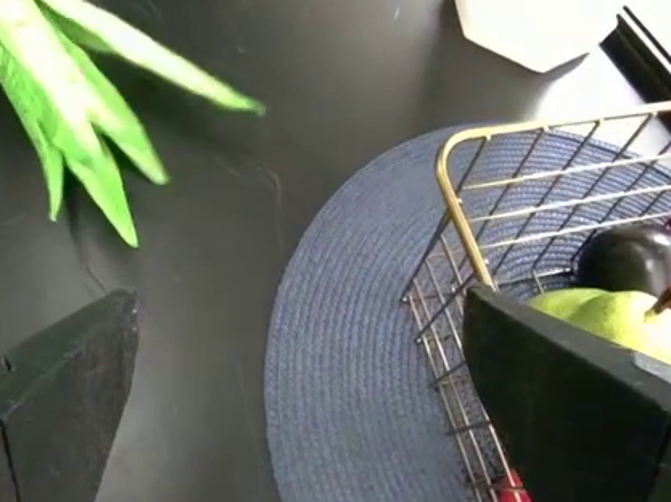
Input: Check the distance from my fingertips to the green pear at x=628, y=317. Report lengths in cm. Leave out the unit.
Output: 17.3
